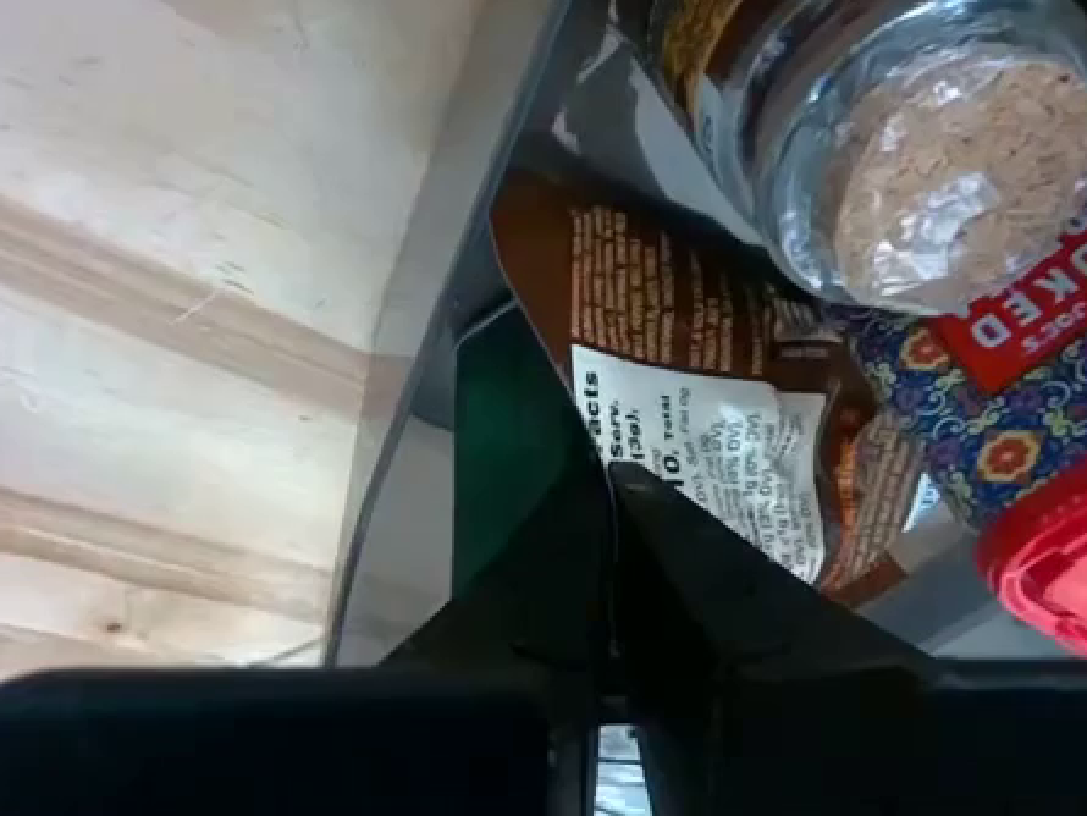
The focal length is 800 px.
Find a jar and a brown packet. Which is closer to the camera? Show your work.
Jar: at (875, 69), depth ≈ 7.4 cm
Brown packet: at (724, 392), depth ≈ 12.7 cm
Comparison: 7.4 < 12.7
Closer: jar
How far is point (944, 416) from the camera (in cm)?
10.1
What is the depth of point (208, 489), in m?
0.19
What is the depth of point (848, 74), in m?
0.07
